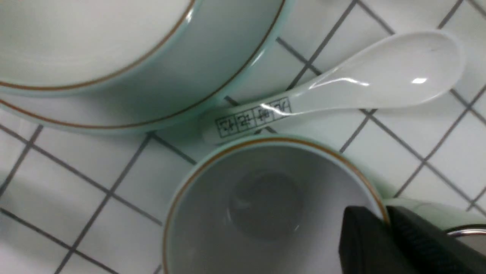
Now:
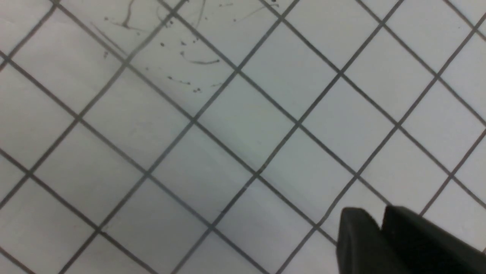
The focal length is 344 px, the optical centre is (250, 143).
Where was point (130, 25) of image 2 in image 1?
out of view
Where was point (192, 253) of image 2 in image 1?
out of view
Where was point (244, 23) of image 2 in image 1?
out of view
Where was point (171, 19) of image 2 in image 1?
out of view
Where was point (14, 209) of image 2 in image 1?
out of view
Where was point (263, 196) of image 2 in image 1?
out of view
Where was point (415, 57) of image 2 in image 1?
out of view
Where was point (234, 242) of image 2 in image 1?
out of view
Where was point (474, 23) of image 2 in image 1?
out of view
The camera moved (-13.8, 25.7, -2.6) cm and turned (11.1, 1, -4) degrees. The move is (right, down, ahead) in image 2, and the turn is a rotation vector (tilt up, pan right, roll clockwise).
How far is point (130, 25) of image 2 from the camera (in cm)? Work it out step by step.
Same point in image 1: out of view, so can't triangulate
Depth by eye ≈ 19.3 cm
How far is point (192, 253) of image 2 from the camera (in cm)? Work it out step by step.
Same point in image 1: out of view, so can't triangulate
Depth by eye ≈ 19.9 cm
